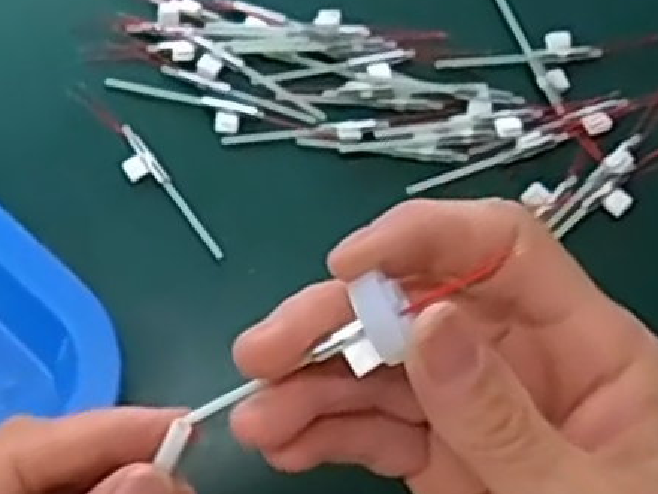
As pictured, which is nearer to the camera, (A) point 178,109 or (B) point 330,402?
(B) point 330,402

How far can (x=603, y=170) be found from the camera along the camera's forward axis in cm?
40.4

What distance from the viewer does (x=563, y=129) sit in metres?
0.409

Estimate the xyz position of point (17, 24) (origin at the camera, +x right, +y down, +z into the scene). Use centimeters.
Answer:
(-12.6, -9.0, 43.1)

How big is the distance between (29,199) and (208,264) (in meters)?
0.073

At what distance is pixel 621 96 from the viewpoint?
16.26 inches

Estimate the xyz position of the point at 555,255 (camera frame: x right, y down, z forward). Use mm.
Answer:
(50, 2, 261)

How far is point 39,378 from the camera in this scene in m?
0.362

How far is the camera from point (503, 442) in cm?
24.2

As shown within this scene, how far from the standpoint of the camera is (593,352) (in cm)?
25.8

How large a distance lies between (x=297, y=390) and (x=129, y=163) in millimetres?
160

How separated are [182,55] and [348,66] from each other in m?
0.061

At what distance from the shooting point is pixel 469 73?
413 mm

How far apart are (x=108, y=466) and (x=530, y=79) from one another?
0.742 feet

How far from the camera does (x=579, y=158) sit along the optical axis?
15.94 inches

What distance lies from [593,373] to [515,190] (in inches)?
5.95

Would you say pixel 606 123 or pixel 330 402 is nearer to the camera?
pixel 330 402

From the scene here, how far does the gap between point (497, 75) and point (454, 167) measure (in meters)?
0.040

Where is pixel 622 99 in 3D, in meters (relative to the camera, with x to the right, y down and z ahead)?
(0.103, -0.053, 0.413)

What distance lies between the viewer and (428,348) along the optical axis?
0.787ft
